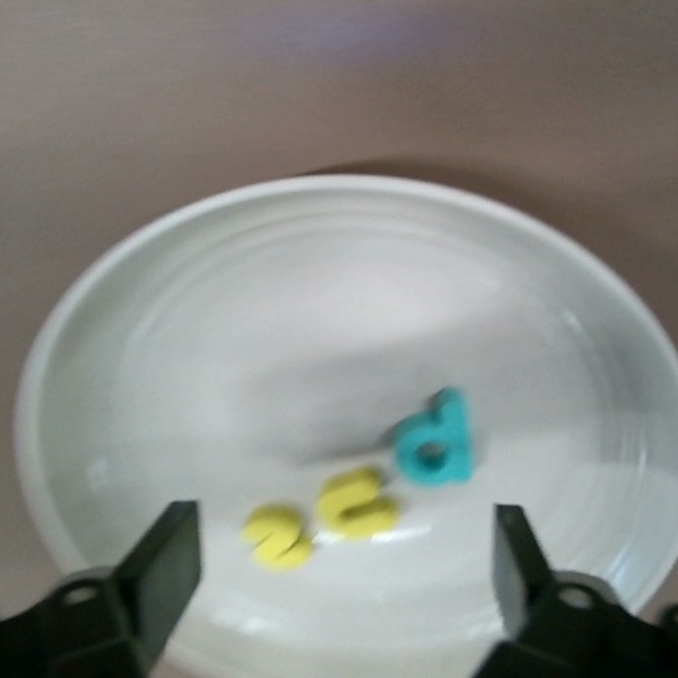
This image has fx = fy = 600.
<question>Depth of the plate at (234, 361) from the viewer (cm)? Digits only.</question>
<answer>18.4</answer>
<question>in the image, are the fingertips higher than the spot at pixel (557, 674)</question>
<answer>yes</answer>
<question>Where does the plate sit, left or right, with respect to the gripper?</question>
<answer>left</answer>
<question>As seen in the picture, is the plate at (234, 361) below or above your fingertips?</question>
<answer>above</answer>
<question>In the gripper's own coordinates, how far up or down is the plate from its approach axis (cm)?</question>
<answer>up by 4.1</answer>
